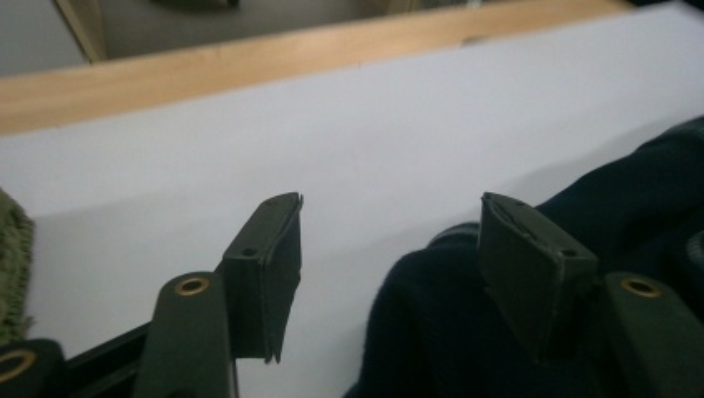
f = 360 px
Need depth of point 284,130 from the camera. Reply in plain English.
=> Around 22.7 cm.
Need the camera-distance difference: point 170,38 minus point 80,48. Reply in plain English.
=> I'd say 30.4 cm.
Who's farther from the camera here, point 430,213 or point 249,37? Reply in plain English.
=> point 249,37
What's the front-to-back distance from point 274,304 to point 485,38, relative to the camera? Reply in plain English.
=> 28.6 cm.
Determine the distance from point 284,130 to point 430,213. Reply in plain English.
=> 10.4 cm
